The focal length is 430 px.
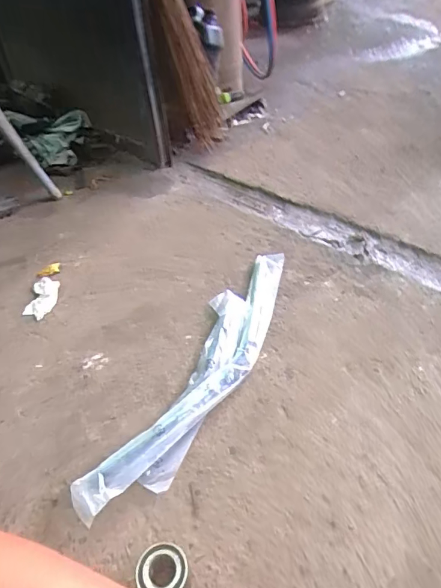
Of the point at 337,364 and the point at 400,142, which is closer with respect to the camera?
the point at 337,364

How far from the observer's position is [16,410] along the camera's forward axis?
67.5 centimetres

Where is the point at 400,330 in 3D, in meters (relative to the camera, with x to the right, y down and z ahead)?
(0.310, 0.063, 0.739)

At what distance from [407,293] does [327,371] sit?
0.803 feet

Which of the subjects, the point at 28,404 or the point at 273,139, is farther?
the point at 273,139

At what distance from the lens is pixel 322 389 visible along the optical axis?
67.3cm

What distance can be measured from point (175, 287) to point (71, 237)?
1.032ft

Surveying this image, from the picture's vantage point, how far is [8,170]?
124.5 cm

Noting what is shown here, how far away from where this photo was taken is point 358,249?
916 mm

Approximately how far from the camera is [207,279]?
87.5 centimetres

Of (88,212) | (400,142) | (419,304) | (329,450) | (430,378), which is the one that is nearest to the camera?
(329,450)

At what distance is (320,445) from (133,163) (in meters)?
0.955

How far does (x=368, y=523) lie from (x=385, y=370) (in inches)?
9.31

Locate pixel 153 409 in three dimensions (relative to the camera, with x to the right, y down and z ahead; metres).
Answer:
(-0.104, 0.179, 0.665)

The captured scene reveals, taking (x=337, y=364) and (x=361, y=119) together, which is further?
(x=361, y=119)

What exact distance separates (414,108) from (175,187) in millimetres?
834

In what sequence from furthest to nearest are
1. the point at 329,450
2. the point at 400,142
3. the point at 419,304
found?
1. the point at 400,142
2. the point at 419,304
3. the point at 329,450

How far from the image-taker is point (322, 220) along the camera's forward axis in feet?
3.297

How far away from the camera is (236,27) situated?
1353 millimetres

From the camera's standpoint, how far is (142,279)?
2.951 ft

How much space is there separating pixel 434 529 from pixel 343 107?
1.262m

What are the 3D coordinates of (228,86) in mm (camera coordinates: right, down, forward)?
(30, -776, 1606)

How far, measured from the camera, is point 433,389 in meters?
0.660
